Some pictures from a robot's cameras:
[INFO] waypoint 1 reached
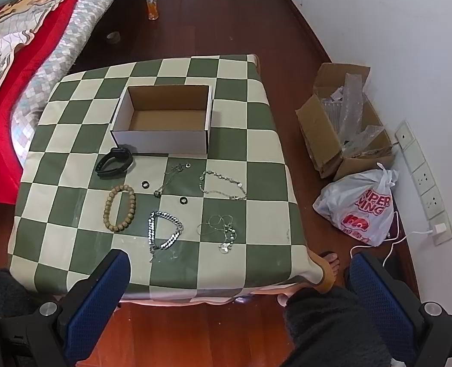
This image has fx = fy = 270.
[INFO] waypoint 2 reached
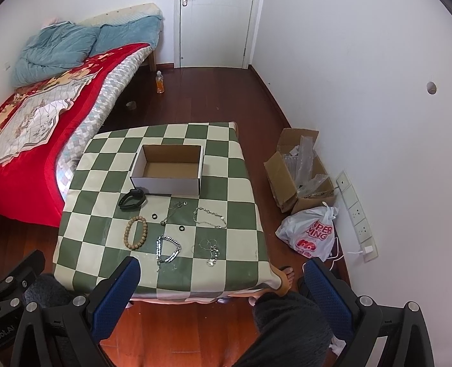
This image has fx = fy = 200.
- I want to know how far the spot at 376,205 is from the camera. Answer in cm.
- 64.1 centimetres
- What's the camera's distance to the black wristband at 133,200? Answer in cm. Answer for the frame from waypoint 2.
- 50.0 centimetres
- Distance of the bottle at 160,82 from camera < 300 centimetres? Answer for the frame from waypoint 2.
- yes
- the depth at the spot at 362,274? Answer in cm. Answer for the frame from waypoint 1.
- 9.1 centimetres
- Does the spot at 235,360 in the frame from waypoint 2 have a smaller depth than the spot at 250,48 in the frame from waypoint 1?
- yes
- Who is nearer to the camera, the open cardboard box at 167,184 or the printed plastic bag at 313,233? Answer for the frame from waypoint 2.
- the open cardboard box
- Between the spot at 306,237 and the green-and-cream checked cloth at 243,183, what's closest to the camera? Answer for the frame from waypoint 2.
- the green-and-cream checked cloth at 243,183
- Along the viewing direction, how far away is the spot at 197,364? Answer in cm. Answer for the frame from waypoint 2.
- 54.7 centimetres
